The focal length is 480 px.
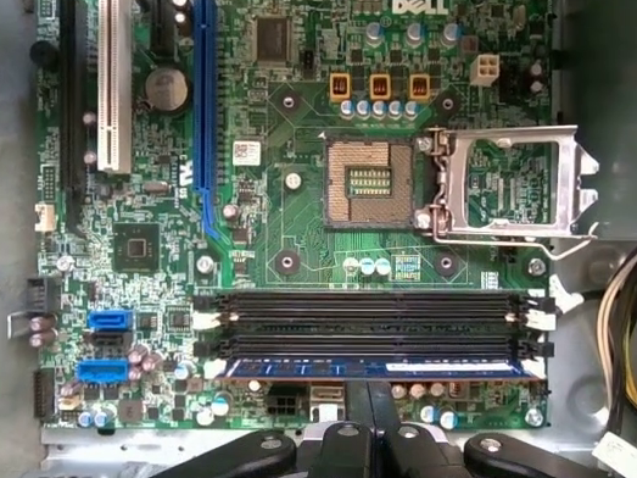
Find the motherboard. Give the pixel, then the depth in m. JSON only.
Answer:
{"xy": [284, 220], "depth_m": 0.230}

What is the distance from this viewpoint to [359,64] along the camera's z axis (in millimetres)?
228

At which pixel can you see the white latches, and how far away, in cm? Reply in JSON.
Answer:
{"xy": [540, 322], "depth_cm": 21.0}

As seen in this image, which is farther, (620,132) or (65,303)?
(65,303)

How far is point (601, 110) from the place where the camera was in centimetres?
19.9

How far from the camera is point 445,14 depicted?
0.227 metres

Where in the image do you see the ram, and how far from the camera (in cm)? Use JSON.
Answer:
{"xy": [369, 368], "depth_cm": 21.1}

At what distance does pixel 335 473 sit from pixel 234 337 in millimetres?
137

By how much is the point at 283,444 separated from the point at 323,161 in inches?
5.81

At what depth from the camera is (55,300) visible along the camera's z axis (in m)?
0.228

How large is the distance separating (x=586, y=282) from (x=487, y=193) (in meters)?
0.068

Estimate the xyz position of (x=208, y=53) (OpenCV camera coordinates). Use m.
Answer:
(-0.050, -0.084, 0.220)

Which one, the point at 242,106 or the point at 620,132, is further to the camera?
the point at 242,106

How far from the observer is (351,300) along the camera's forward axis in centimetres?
22.4

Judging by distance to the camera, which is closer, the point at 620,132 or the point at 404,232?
the point at 620,132

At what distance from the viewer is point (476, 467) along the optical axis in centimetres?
10.3

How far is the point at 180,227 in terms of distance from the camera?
231 mm

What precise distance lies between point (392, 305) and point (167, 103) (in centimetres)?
14.0

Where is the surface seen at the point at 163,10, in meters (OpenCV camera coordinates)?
(-0.071, -0.105, 0.224)

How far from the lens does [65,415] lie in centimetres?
23.3
